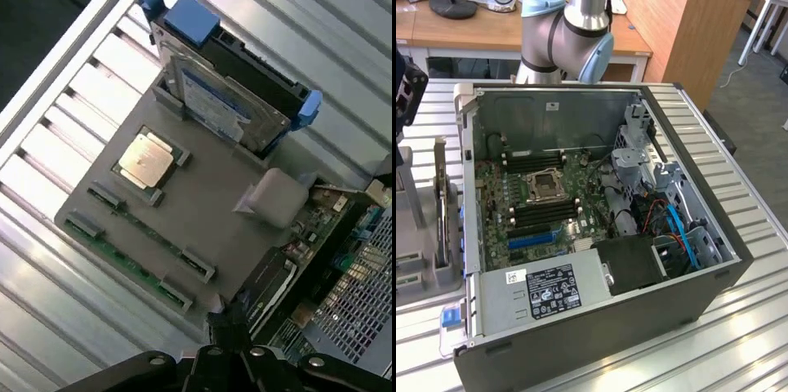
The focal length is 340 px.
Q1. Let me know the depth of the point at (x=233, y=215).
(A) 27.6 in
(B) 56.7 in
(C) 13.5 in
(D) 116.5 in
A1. C

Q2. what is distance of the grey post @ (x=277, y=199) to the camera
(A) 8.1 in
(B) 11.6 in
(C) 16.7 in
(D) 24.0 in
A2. A

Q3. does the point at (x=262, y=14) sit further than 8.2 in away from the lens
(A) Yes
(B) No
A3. A

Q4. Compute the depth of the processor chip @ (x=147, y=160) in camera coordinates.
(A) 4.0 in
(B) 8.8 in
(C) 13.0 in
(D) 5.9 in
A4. C

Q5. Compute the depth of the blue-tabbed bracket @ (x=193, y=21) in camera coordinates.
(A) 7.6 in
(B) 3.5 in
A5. A

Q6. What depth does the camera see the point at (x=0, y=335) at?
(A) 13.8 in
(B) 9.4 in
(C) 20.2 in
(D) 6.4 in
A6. A

